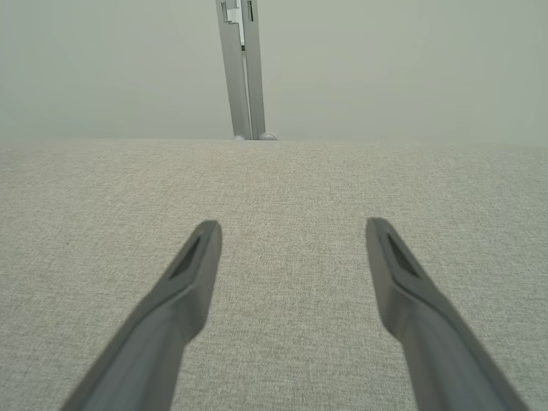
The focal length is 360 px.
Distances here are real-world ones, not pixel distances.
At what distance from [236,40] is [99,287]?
577mm

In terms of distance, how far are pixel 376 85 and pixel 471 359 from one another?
0.708 m

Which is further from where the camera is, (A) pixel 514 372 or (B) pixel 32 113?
(B) pixel 32 113

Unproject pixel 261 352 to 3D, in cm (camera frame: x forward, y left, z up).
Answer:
(20.9, 0.7, -8.4)

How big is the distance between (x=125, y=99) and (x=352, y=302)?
726mm

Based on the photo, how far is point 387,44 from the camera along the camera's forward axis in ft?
2.164

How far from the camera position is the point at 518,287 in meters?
0.239

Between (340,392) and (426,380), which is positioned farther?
(340,392)

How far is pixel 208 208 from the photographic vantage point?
0.324 metres

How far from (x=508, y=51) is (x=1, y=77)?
1035mm

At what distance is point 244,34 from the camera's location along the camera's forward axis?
0.684m

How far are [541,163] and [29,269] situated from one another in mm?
498

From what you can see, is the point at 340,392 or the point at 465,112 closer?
the point at 340,392

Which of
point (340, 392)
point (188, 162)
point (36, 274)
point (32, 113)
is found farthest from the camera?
point (32, 113)

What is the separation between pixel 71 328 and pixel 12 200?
7.88 inches

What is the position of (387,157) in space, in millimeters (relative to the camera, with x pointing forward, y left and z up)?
(405, -127, 53)

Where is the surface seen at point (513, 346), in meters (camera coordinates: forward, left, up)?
(0.205, -0.137, -0.081)

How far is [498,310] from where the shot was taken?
225 millimetres

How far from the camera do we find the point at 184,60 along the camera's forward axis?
2.372 feet

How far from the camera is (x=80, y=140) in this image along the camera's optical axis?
50.9 centimetres

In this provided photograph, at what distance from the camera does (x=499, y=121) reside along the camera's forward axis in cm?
70.4

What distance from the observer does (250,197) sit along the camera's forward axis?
1.102 ft

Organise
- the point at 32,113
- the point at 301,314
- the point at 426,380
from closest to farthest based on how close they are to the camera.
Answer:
the point at 426,380
the point at 301,314
the point at 32,113
